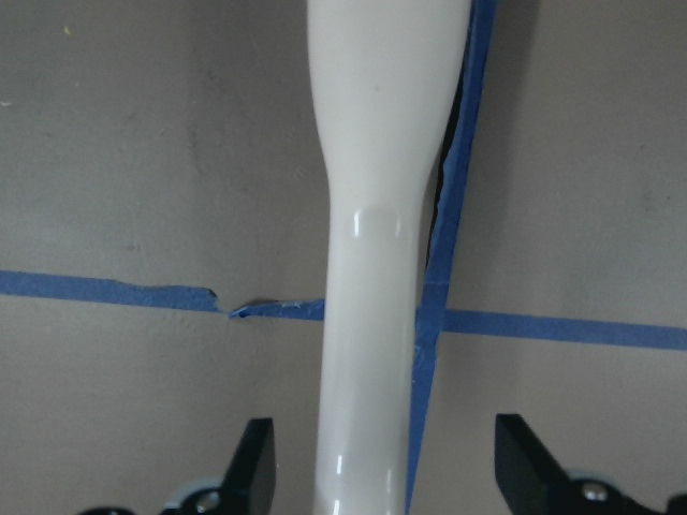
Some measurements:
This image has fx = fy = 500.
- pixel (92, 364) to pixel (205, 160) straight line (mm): 98
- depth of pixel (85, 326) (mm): 196
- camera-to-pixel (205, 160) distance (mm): 175
